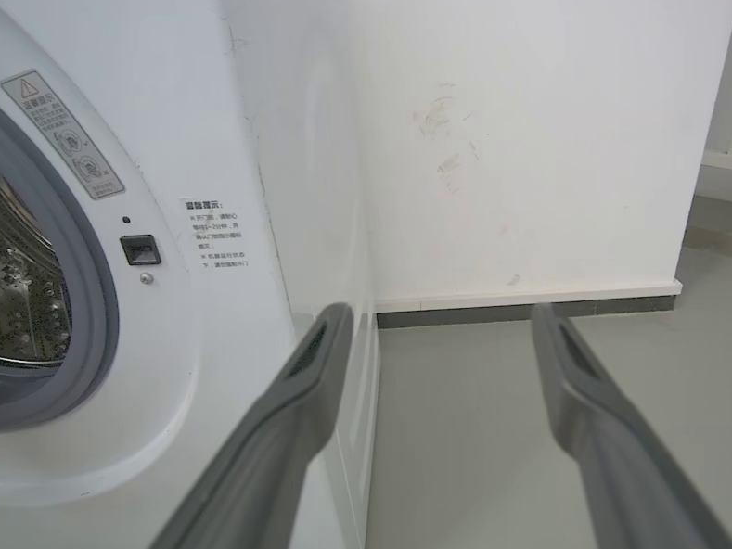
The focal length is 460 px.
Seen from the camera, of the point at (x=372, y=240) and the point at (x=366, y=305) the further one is the point at (x=372, y=240).
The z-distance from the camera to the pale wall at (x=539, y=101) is 815 mm.
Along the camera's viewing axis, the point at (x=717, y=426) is 692 mm out.
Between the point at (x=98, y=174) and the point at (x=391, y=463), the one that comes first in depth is the point at (x=98, y=174).
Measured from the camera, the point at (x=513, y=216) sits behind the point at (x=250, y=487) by 852 mm.
